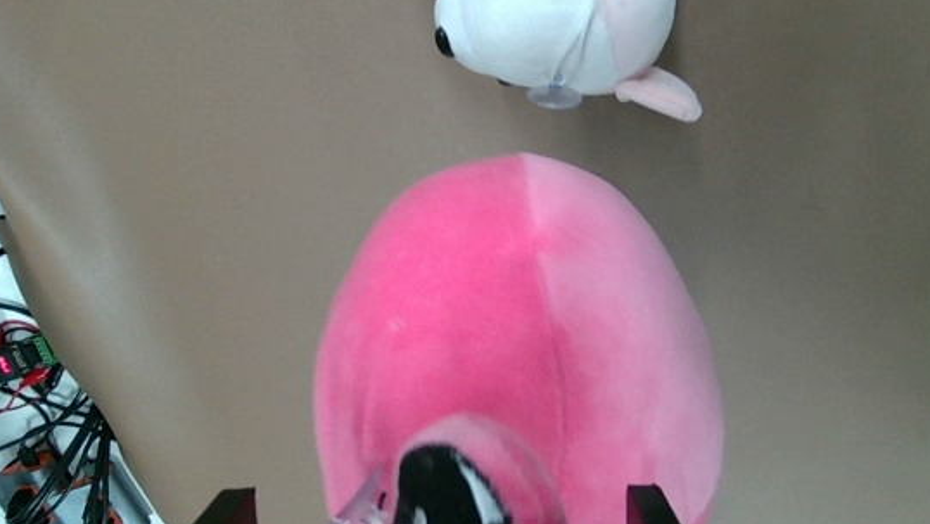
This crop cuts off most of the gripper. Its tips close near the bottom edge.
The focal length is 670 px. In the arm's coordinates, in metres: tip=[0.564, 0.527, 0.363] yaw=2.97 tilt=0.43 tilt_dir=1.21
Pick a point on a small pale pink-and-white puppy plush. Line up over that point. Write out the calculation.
Small pale pink-and-white puppy plush: pixel (557, 2)
Where the gripper would land: (442, 500)
Error right in the picture ~ 0.028 m
Error up in the picture ~ 0.080 m
Picture right, in the arm's axes = (cos(yaw), sin(yaw)) = (cos(2.97), sin(2.97)) = (-0.985, 0.171)
Picture up, in the arm's axes = (-sin(yaw), cos(yaw)) = (-0.171, -0.985)
Move = error right * picture right + error up * picture up = 0.028 * (-0.985, 0.171) + 0.080 * (-0.171, -0.985) = (-0.041, -0.074) m
Target = tip + move = (0.564, 0.527) + (-0.041, -0.074) = (0.523, 0.453) m
Distance to move = sqrt((-0.041)**2 + (-0.074)**2) = 0.085 m
Lined up to begin with (within 0.02 m)? 0.085 >= 0.02, so no
